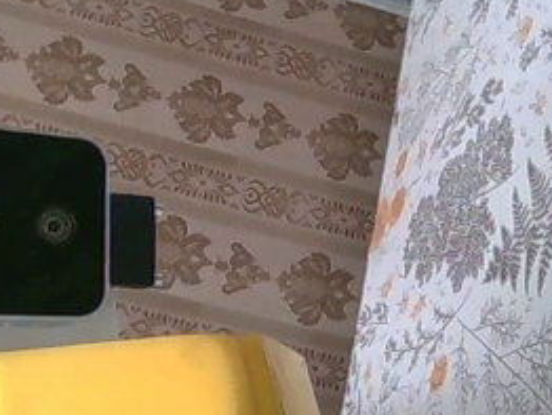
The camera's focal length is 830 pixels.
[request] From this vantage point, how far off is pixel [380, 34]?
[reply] Approximately 836 millimetres
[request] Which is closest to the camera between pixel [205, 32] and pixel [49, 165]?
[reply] Pixel [49, 165]
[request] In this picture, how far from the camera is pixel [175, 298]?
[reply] Approximately 727 millimetres
